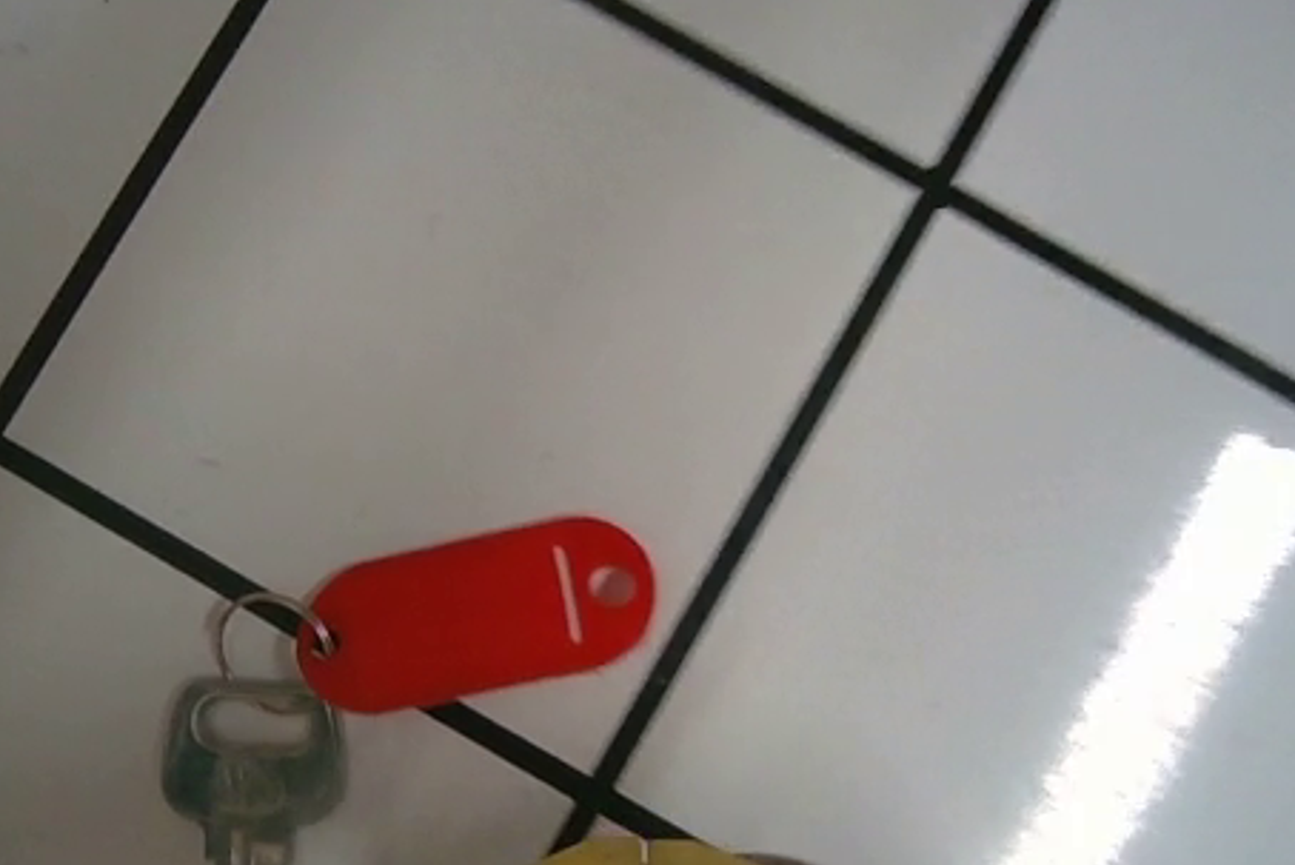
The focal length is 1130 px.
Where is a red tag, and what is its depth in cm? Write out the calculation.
Position in the image: (549, 598)
Edge pixels: (297, 656), (650, 577)
Span in the image = √((650 − 297)² + (656 − 577)²) = 362 px
Real span ≈ 4.9 cm
Distance from the camera = focal length × real span / span in the image = 1130 × 4.9 / 362 = 15.3 cm
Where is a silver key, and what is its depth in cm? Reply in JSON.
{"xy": [249, 795], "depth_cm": 15.6}
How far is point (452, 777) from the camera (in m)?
0.16
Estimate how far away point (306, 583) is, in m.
0.16
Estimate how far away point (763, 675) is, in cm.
15.9
